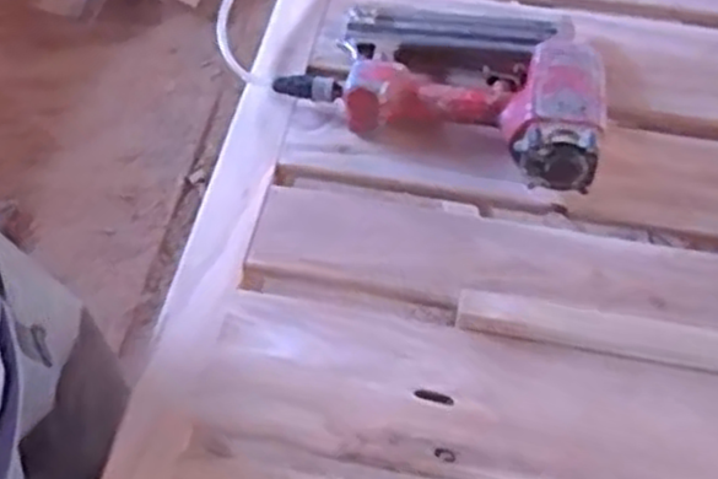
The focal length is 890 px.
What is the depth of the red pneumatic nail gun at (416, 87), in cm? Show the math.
Edges: (276, 76), (597, 172)
Real size ≈ 33.5 cm
Apparent size = √((597 - 276)² + (172 - 76)²) = 335 px
Depth = focal length · real size / apparent size = 890 · 33.5 / 335 = 89.0 cm
